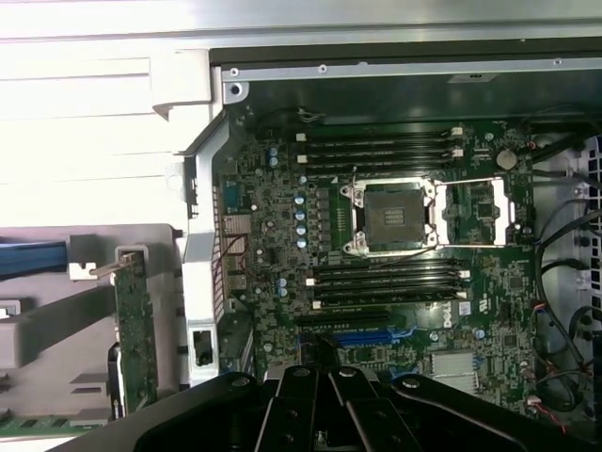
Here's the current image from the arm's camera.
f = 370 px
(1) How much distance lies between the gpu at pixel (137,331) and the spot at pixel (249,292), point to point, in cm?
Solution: About 10.4 centimeters.
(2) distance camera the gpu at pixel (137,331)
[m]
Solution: About 0.321 meters.
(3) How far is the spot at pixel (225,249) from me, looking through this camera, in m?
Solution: About 0.328 meters.
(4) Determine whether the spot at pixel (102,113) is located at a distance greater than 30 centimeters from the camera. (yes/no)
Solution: Yes.
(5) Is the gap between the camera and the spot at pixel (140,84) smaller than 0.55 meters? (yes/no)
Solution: Yes.
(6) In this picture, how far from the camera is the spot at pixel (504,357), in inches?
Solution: About 14.6 inches.
